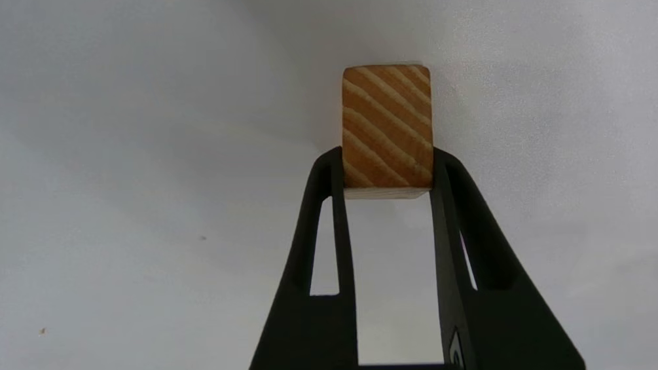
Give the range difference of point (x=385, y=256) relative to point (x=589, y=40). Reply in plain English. The camera's distance to point (x=385, y=256) is greater than its distance to point (x=589, y=40) by 2.0in.
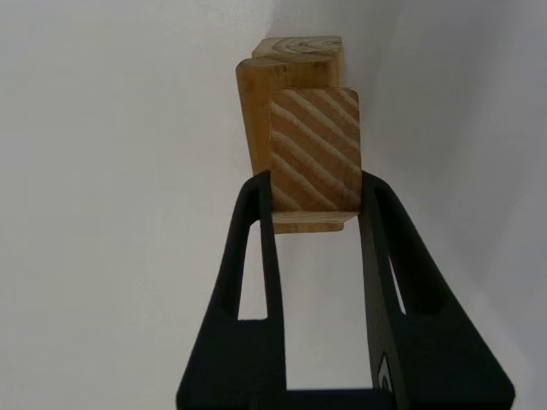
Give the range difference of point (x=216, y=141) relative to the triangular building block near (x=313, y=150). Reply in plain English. The camera's distance to point (x=216, y=141) is greater than its distance to the triangular building block near (x=313, y=150) by 3.0in.
